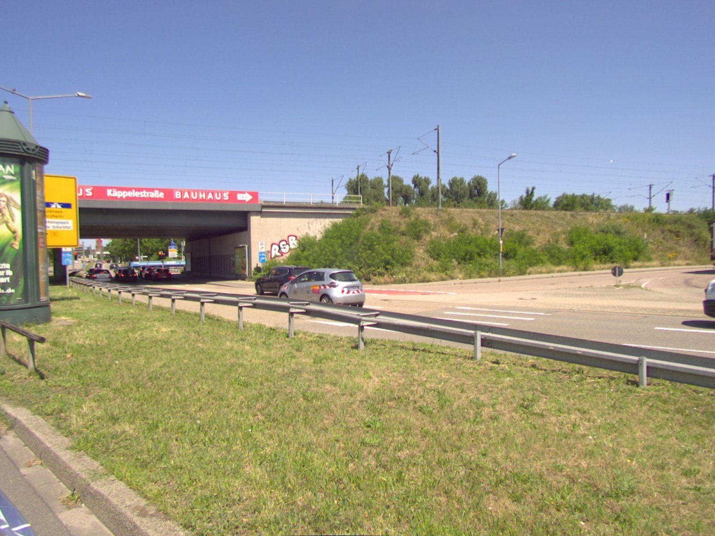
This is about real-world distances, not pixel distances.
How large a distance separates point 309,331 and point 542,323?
6510mm

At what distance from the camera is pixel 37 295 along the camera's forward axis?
34.9 ft

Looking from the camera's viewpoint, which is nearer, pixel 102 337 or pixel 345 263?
pixel 102 337

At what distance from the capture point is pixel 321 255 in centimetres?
3498

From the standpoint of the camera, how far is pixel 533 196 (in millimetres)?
64927

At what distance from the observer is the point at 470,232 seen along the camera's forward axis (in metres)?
42.4

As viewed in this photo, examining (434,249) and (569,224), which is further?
(569,224)

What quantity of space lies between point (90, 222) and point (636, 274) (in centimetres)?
4371

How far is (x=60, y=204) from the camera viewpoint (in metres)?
18.5

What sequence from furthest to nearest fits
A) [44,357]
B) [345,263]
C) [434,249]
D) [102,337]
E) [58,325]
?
[434,249] → [345,263] → [58,325] → [102,337] → [44,357]

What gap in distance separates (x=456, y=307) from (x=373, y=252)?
18.8 meters

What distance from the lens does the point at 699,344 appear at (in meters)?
8.83

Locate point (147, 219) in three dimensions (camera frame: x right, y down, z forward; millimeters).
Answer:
(-18024, -4036, 37491)

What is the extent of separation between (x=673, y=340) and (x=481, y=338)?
5469 mm

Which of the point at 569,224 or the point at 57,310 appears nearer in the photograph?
the point at 57,310

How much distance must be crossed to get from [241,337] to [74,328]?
14.2 ft

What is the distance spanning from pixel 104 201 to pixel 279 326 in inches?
1186

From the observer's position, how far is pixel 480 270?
33777 millimetres

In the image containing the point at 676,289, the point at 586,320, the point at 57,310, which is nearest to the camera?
the point at 586,320

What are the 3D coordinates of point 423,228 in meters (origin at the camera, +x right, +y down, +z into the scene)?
(5.65, -3.32, 38.62)

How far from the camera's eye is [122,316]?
1263cm

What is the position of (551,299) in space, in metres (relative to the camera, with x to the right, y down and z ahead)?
(8.28, 1.33, 19.49)

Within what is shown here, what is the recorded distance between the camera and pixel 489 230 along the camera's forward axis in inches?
1742
